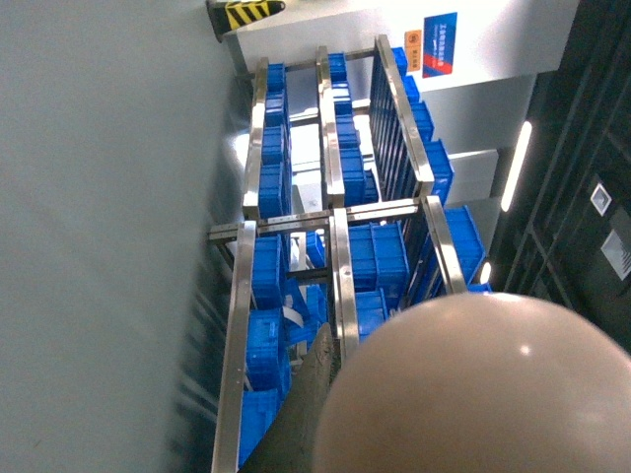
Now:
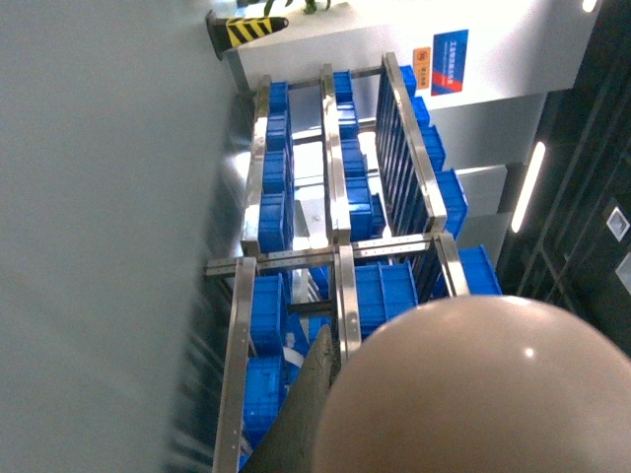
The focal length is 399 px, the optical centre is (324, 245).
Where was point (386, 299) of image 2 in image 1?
[378, 254]
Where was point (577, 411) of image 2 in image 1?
on the gripper
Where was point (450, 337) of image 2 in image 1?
on the gripper
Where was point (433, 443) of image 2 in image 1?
on the gripper
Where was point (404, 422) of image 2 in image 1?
on the gripper
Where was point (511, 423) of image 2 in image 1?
on the gripper
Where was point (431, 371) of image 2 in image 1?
on the gripper
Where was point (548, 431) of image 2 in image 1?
on the gripper
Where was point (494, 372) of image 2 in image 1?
on the gripper
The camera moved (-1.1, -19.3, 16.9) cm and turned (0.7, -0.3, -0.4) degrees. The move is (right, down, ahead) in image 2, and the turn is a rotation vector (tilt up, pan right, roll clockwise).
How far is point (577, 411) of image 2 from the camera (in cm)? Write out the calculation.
Same point in image 1: it moves with the camera, so can't triangulate
Estimated depth ≈ 6.5 cm
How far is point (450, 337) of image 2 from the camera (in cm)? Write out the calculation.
Same point in image 1: it moves with the camera, so can't triangulate
Estimated depth ≈ 7.8 cm
